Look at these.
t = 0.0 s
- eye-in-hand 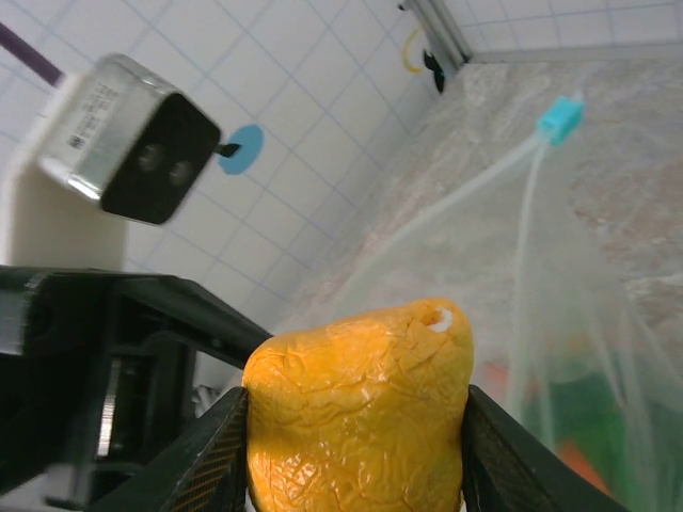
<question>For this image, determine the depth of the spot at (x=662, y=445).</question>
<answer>29.5 cm</answer>
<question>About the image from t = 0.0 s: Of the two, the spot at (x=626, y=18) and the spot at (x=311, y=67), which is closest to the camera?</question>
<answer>the spot at (x=626, y=18)</answer>
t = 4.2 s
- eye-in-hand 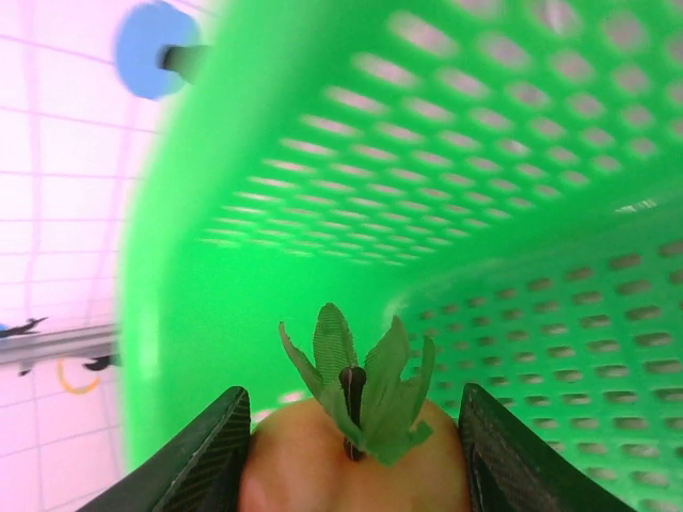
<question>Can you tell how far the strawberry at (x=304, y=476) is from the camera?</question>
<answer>7.5 cm</answer>
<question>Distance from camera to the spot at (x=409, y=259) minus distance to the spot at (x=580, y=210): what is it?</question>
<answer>3.5 cm</answer>
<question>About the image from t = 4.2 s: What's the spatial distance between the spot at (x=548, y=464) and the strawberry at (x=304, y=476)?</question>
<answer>4.1 cm</answer>
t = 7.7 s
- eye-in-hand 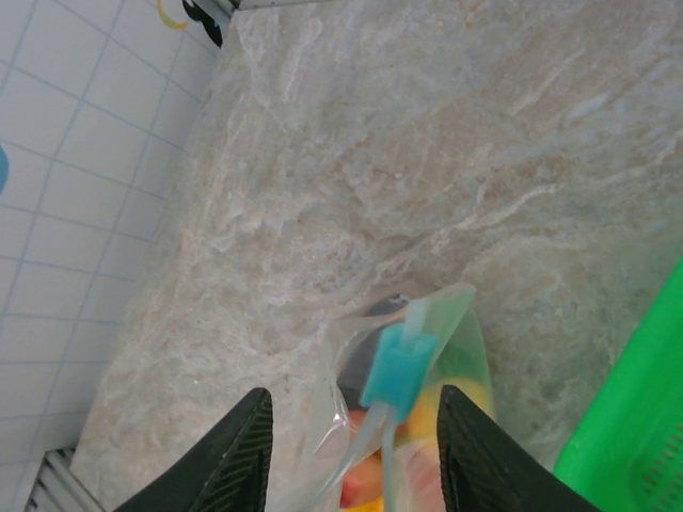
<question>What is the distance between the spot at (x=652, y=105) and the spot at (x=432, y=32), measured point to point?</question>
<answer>22.0 cm</answer>
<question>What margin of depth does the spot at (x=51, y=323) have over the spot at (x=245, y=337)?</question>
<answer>9.8 cm</answer>
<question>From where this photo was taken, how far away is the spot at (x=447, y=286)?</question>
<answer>36.8 cm</answer>
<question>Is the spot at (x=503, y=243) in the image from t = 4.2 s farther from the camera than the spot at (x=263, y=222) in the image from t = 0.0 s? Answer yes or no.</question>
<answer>no</answer>
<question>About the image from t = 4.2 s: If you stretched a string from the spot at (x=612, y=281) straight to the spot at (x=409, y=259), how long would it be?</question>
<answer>5.8 cm</answer>
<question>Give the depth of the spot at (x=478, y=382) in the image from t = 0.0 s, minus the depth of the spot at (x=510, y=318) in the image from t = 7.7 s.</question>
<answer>7.4 cm</answer>
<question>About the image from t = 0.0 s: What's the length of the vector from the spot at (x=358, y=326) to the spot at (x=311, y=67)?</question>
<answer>61.5 cm</answer>
